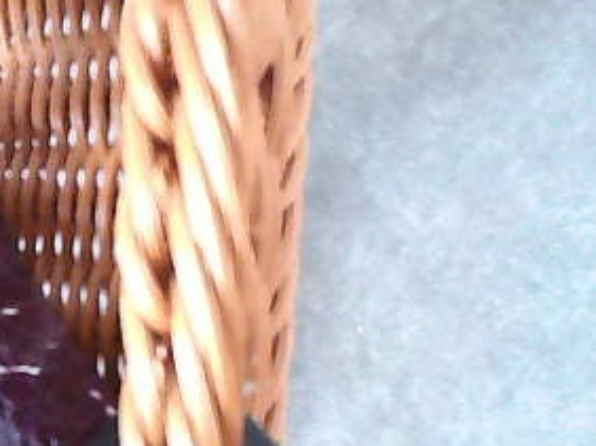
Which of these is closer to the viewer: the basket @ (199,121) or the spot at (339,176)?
the basket @ (199,121)
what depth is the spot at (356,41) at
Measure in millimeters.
274 mm
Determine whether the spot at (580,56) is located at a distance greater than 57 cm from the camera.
no
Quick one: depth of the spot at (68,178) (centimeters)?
19.2 cm
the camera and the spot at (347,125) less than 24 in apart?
yes
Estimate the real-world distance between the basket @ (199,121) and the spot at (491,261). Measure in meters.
0.165 m
